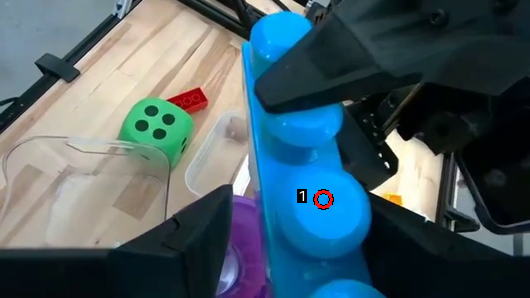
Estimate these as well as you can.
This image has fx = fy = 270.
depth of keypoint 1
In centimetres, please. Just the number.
7.4

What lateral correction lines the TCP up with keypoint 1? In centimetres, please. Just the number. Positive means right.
0.5

